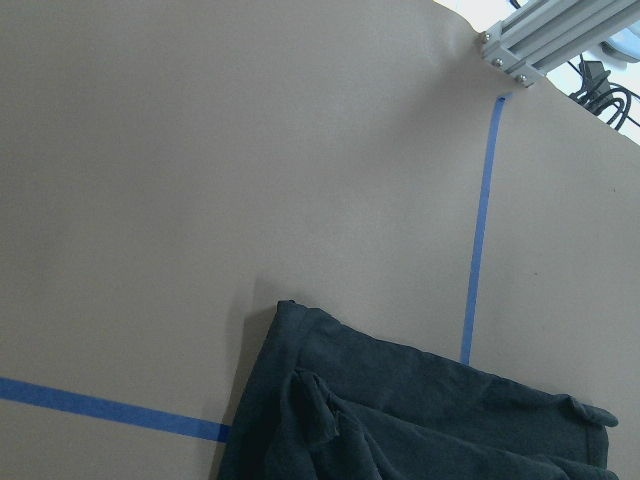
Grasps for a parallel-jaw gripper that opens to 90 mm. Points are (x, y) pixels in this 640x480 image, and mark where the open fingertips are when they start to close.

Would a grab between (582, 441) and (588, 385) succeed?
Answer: Yes

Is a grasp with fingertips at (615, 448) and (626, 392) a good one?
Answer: No

